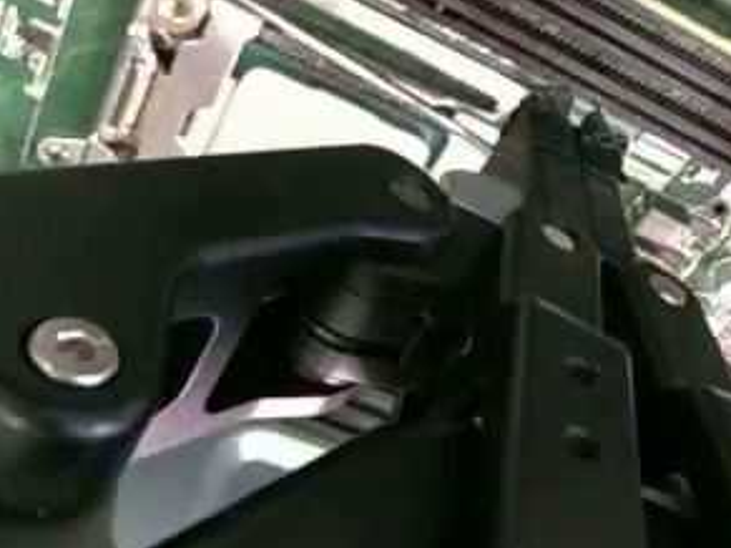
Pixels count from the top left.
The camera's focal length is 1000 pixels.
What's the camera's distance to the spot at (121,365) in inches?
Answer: 3.0in
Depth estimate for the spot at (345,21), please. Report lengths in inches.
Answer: 7.2in
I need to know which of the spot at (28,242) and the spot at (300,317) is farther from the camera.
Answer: The spot at (300,317)
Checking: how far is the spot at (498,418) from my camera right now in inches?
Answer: 3.3in
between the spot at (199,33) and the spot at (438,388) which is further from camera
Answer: The spot at (199,33)
